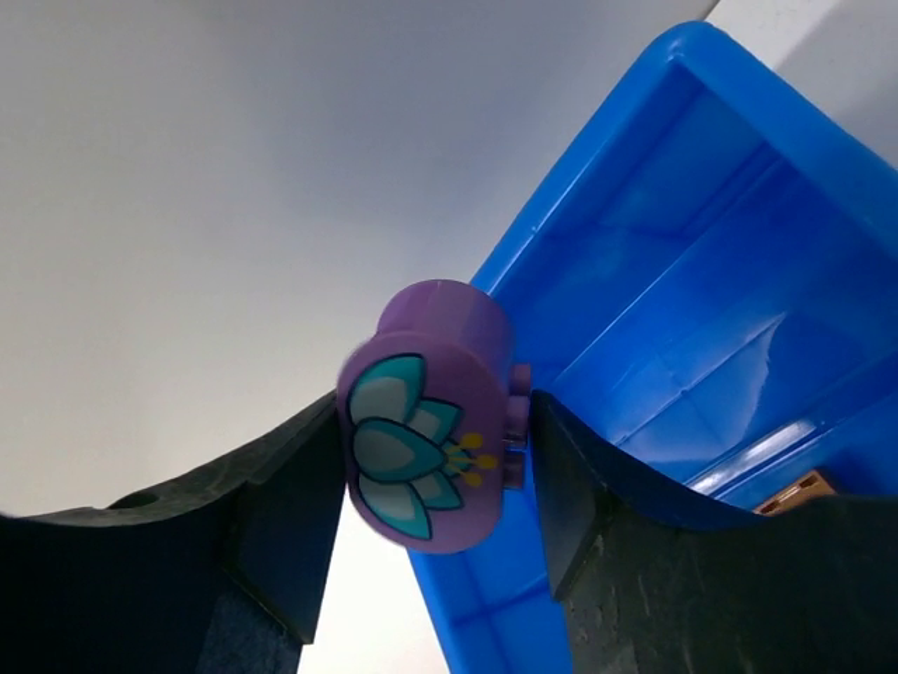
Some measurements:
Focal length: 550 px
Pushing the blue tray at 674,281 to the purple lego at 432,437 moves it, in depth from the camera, closer
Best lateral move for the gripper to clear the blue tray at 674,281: left.
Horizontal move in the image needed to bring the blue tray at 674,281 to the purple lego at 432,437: left.
